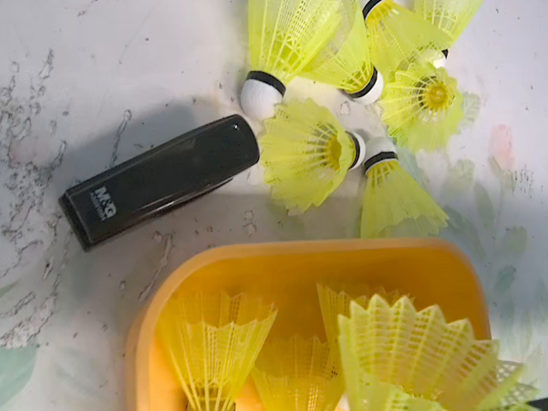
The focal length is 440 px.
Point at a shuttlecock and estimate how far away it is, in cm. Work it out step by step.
Location: (294, 8)
Edges: (248, 40), (322, 46)
Apparent size = sqrt((322 - 248)**2 + (46 - 40)**2) = 74 px
Real size ~ 4.7 cm
Depth = focal length * real size / apparent size = 440 * 4.7 / 74 = 27.9 cm
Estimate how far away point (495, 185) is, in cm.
44.4
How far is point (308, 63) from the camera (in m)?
0.284
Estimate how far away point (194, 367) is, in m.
0.214
